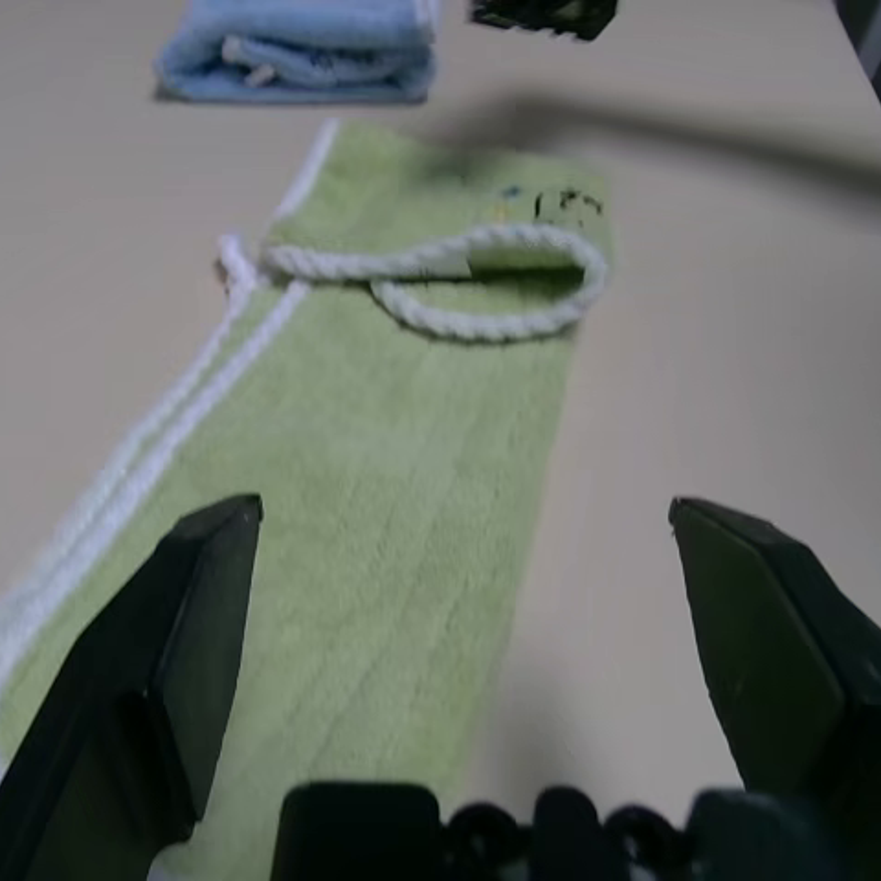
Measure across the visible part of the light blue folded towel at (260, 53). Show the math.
True span ≈ 13.9 cm
Endpoints: (162, 53), (434, 53)
Span in the image = 434 − 162 = 272 px
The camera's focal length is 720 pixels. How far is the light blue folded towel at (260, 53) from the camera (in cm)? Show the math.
Distance = focal length × true span / span in the image = 720 × 13.9 / 272 = 36.8 cm
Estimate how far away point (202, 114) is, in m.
0.375
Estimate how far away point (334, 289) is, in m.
0.247
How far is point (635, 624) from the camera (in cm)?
17.7
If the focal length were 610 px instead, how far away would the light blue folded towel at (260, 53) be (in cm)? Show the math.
Distance = focal length × true span / span in the image = 610 × 13.9 / 272 = 31.2 cm
